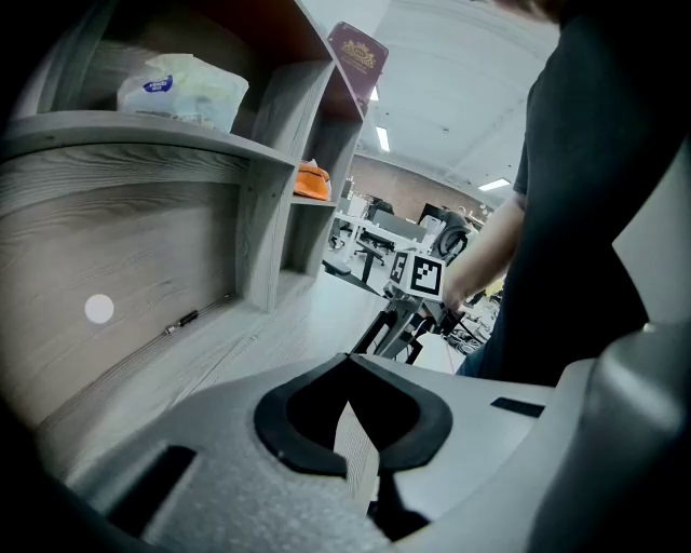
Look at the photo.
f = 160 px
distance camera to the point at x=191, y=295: 0.28 m
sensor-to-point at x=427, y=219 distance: 2.27 m
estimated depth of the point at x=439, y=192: 3.59 m
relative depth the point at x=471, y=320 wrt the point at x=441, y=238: 1.43 m
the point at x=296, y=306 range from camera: 0.45 m
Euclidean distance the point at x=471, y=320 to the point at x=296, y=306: 2.69 m
